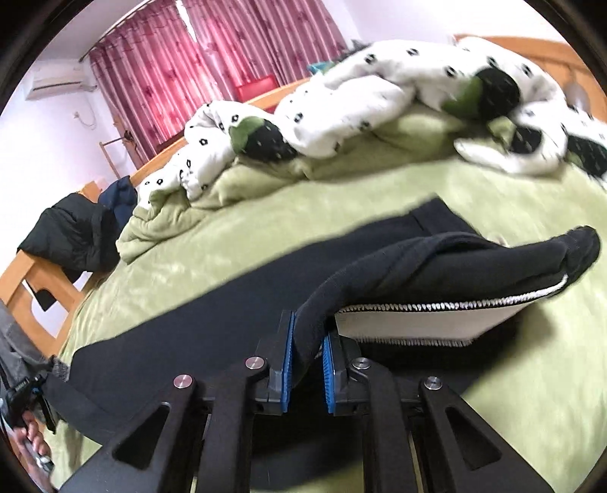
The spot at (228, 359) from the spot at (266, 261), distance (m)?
I'd say 0.170 m.

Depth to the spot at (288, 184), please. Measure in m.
0.570 m from the camera.

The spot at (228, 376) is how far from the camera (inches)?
Approximately 2.7 in.

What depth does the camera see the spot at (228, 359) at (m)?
I'd say 0.244 m.

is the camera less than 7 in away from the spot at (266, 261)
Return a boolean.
False

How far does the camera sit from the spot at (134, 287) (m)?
It's about 0.517 m away.

